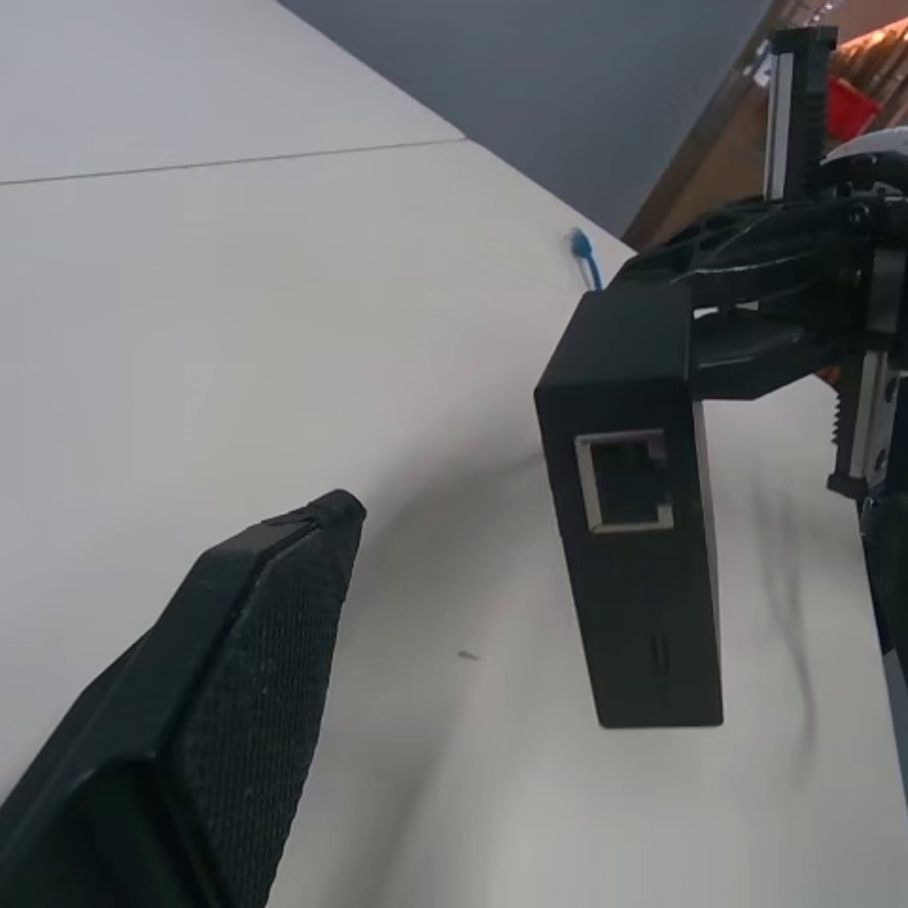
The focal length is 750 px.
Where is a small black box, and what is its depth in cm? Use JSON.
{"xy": [621, 420], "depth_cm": 9.4}
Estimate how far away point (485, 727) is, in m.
0.192
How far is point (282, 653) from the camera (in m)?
0.075
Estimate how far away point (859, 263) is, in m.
0.162
